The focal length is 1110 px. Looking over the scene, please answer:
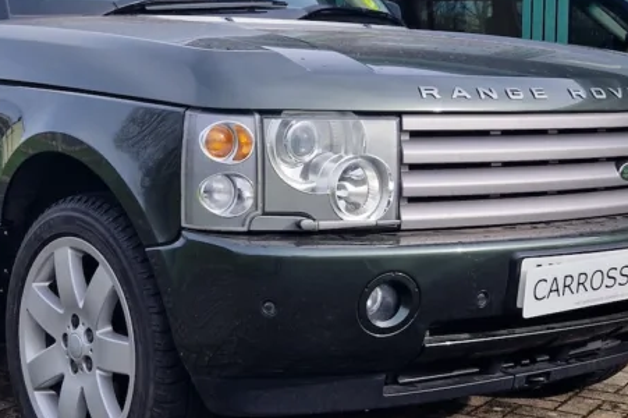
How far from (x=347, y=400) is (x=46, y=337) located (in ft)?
3.30

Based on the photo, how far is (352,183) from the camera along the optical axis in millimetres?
2683

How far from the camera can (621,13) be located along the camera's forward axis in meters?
7.10

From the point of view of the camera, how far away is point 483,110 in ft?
9.31

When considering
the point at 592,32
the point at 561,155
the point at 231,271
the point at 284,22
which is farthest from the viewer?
the point at 592,32

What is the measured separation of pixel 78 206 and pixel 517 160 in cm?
118

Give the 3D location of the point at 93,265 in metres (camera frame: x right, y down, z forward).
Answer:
(-0.61, 0.16, 3.07)

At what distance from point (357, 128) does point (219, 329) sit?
0.58m

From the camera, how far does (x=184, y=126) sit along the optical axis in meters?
2.64

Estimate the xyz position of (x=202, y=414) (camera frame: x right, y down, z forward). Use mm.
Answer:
(-291, 532, 2911)

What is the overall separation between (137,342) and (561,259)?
1092 mm

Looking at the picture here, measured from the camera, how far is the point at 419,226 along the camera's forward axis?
2763 millimetres

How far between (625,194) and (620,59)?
58 cm

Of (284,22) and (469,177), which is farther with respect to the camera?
(284,22)

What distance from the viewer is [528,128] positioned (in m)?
2.95

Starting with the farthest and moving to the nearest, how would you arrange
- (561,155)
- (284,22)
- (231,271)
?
1. (284,22)
2. (561,155)
3. (231,271)

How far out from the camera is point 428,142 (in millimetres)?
2774

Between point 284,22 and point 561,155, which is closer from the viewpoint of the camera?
point 561,155

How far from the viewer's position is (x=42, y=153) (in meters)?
3.12

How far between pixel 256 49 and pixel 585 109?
94 centimetres

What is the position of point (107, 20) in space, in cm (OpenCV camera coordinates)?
(-64, -58, 337)

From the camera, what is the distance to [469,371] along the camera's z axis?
2.92 m

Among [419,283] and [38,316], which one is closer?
[419,283]
